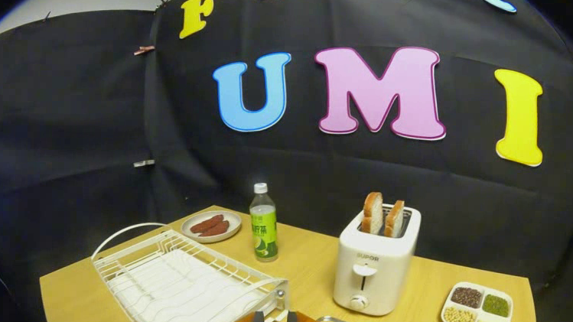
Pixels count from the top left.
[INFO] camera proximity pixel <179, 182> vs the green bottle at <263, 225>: The green bottle at <263, 225>.
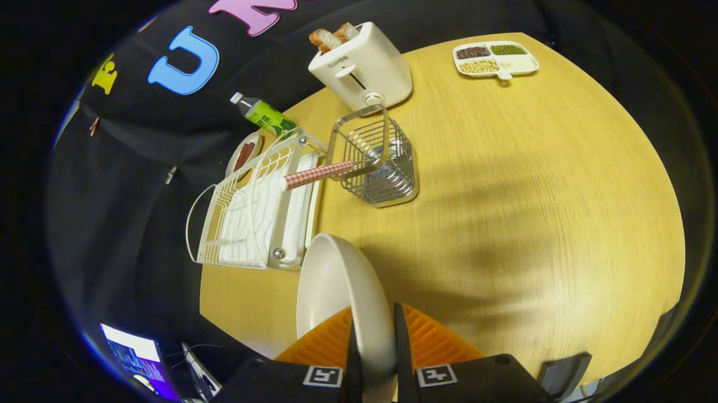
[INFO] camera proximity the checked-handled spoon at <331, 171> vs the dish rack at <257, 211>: The checked-handled spoon.
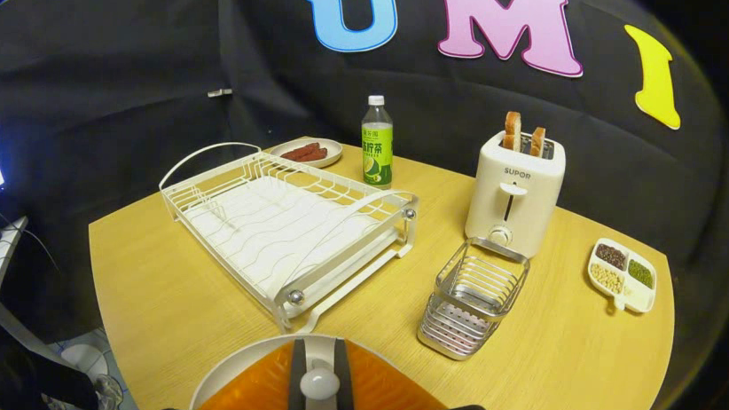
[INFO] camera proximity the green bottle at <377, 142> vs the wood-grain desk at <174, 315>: The wood-grain desk.
